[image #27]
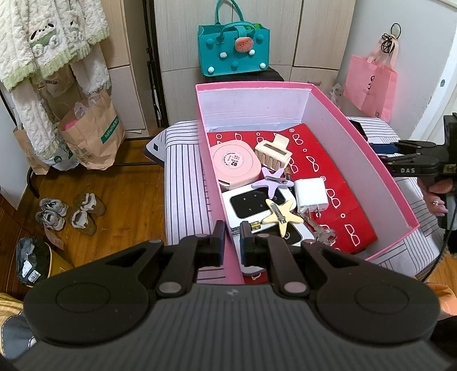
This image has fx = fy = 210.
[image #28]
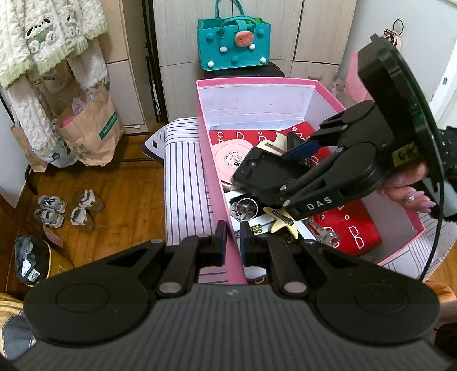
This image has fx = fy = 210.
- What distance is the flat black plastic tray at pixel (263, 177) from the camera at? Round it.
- 26cm.
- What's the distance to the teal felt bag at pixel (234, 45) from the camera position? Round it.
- 75cm.
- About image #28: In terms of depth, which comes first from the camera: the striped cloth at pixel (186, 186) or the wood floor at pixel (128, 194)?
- The striped cloth.
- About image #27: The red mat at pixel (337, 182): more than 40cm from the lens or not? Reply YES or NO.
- NO.
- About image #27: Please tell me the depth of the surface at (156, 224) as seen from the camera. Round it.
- 100cm.
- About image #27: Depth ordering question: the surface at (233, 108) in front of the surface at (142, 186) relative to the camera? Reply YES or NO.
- YES.
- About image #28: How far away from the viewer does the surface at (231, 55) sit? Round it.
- 78cm.
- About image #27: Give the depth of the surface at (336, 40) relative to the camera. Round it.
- 95cm.
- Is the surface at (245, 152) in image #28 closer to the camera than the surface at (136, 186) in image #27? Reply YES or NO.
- YES.
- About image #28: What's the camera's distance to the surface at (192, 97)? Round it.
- 109cm.
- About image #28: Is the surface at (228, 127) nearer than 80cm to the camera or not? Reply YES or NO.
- YES.
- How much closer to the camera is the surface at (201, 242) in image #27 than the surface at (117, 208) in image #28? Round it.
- 92cm.
